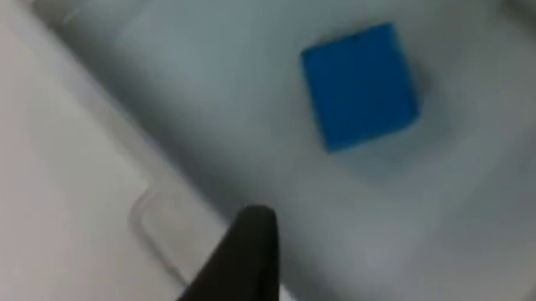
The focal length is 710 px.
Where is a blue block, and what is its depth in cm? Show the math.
Position in the image: (362, 92)
Opposite edges: (344, 39), (377, 136)
Span in the image = √((377 − 344)² + (136 − 39)²) = 102 px
Physical span ≈ 5.3 cm
Distance from the camera = focal length × physical span / span in the image = 710 × 5.3 / 102 = 36.9 cm
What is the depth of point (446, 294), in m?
0.383
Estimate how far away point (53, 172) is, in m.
0.387
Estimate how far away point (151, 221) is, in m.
0.384
